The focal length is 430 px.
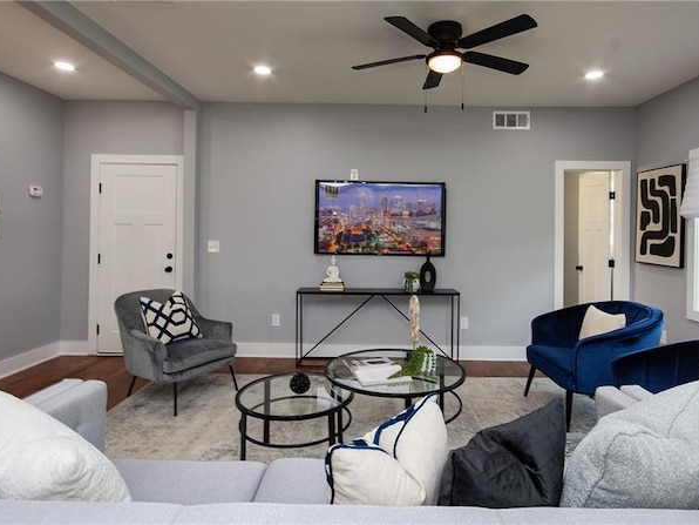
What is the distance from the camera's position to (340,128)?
444 centimetres

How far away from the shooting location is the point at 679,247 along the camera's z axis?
3.78m

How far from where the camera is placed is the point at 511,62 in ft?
8.85

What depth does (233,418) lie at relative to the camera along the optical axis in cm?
289

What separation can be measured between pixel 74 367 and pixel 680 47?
5632 millimetres

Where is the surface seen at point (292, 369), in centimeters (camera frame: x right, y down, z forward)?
(-55, 102, 410)

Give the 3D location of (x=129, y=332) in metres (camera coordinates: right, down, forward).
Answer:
(-1.59, 0.51, 3.07)

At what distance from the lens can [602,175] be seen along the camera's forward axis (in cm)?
491

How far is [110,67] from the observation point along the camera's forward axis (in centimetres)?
350

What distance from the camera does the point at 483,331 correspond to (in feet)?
14.8

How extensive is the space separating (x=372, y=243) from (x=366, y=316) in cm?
76

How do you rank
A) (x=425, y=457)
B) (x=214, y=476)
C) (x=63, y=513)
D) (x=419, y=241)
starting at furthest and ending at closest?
(x=419, y=241) > (x=214, y=476) > (x=425, y=457) > (x=63, y=513)

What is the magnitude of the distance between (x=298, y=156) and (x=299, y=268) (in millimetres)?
1155

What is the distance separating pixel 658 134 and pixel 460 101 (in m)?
1.85

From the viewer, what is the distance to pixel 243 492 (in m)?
1.35

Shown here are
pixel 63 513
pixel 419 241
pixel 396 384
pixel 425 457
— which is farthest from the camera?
pixel 419 241

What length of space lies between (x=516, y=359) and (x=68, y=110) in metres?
5.31

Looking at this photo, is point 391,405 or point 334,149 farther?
point 334,149

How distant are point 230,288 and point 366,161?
1935 millimetres

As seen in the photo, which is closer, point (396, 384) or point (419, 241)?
point (396, 384)

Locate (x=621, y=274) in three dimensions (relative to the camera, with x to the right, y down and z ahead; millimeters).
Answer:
(2791, 121, 4478)

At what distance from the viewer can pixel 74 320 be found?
4.45 metres

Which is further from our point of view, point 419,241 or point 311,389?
point 419,241
